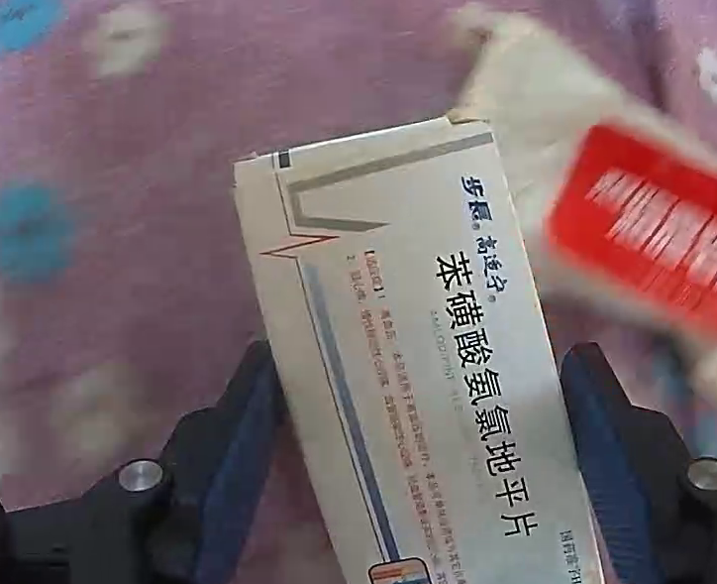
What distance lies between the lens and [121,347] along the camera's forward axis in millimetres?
125

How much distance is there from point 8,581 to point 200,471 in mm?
33

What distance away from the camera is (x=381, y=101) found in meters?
0.15

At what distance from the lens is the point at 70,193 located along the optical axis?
0.13m

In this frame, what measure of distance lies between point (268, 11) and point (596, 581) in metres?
0.16

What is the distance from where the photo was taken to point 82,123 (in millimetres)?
130

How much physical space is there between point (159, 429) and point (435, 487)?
0.193ft

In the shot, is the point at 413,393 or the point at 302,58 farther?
the point at 302,58

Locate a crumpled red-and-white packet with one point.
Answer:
(658,221)

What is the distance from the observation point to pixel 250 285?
0.14 metres

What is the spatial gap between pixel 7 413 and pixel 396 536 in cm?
8.4

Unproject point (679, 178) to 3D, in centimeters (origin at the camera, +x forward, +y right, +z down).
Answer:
(13.0, 7.7, -2.5)

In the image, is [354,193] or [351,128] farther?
[351,128]

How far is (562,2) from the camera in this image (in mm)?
179

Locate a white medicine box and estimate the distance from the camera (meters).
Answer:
(430, 411), 0.109 meters

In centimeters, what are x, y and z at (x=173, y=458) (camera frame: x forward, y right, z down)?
(8.6, -2.8, 2.5)

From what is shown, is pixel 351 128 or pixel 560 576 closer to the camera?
pixel 560 576

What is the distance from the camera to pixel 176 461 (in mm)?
85

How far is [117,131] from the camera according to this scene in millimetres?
132
